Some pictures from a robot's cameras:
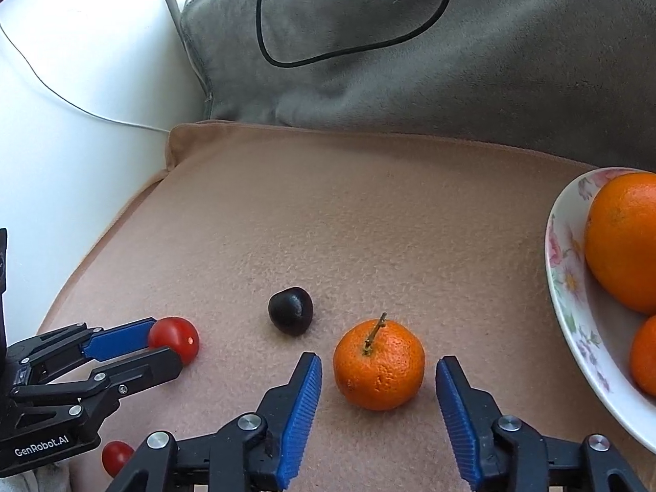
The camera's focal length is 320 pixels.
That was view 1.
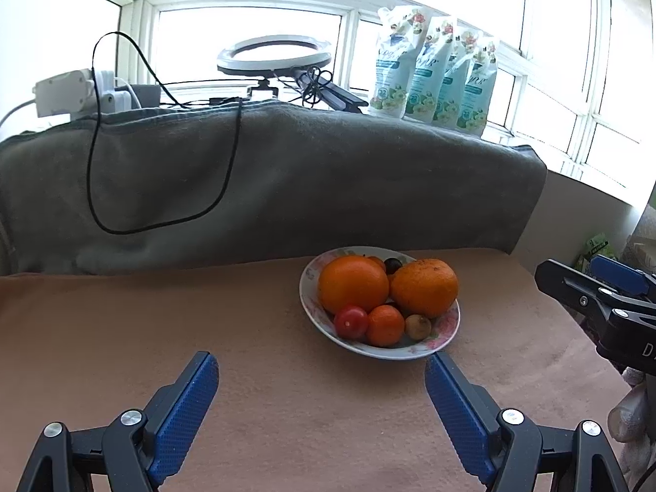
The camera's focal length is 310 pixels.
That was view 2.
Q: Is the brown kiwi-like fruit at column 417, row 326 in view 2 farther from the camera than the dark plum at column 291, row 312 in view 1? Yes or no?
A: yes
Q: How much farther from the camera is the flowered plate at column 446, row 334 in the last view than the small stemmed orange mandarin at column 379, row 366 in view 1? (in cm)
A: 17.4 centimetres
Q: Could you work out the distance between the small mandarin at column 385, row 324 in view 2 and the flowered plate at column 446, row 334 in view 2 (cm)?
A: 6.8 centimetres
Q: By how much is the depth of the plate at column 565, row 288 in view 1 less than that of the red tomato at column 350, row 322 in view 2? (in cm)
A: 15.0 centimetres
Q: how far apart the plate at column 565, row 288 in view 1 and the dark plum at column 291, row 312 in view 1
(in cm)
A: 12.7 centimetres
